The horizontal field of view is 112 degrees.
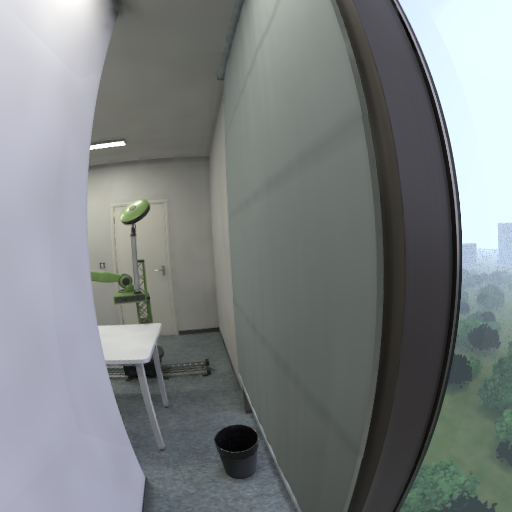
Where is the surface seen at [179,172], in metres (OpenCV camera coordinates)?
(-1.146, -1.250, 3.664)

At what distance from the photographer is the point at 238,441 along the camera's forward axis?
130.7 centimetres

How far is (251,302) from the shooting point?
1.174 m

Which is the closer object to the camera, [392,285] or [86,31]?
[392,285]

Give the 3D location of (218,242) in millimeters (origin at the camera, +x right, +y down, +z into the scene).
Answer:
(-431, -155, 2982)

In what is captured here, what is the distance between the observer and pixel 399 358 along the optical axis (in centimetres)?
30.8

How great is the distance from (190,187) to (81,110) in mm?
2994

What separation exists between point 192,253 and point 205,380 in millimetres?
1937

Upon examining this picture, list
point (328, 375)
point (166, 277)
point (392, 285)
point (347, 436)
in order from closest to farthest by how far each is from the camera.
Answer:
point (392, 285), point (347, 436), point (328, 375), point (166, 277)

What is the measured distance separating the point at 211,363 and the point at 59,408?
7.861 feet

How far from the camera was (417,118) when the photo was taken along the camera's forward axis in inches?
11.96

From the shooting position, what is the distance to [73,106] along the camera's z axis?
2.261 feet

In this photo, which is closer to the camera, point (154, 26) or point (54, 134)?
point (54, 134)

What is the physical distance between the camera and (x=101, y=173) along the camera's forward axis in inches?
132.67

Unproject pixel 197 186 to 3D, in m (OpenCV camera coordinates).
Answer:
(-0.873, -1.037, 3.738)

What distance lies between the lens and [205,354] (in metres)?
3.028

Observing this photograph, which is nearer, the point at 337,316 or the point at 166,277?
the point at 337,316

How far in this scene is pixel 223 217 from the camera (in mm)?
2368

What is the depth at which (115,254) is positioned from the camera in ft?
11.417

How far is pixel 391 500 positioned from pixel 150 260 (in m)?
3.794

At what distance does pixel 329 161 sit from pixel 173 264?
354.0 centimetres

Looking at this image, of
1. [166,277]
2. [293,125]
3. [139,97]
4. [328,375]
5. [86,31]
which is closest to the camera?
[328,375]

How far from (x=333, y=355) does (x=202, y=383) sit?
2226mm
